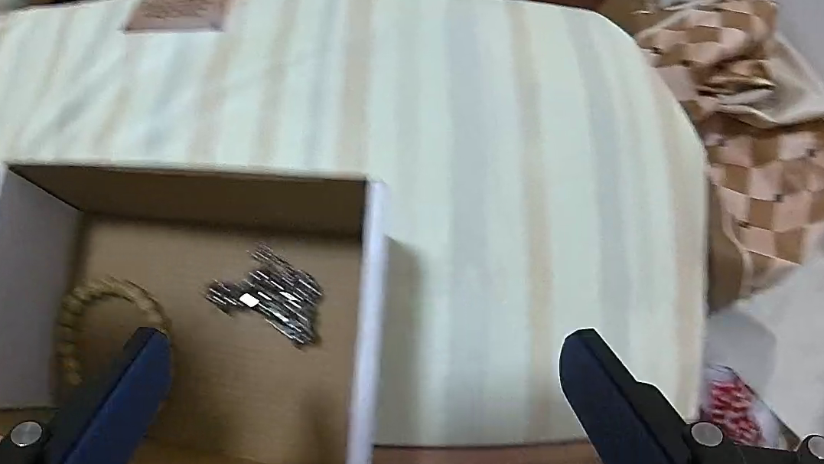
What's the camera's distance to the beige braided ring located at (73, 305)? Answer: 0.22 m.
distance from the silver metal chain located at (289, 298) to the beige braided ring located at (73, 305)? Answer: 0.12 m.
